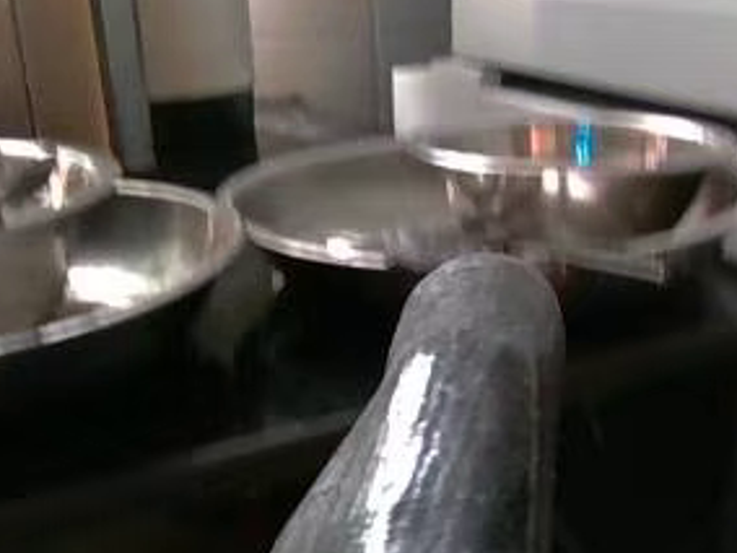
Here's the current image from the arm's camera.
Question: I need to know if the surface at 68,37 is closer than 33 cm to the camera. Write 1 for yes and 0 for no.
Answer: 0

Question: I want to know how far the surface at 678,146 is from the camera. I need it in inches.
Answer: 15.6 in

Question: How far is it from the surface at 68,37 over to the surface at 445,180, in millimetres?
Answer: 231 mm

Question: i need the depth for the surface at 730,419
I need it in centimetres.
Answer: 33.5 cm

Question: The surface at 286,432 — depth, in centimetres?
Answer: 27.9 cm

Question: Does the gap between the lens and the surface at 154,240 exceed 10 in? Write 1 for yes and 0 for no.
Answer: 1

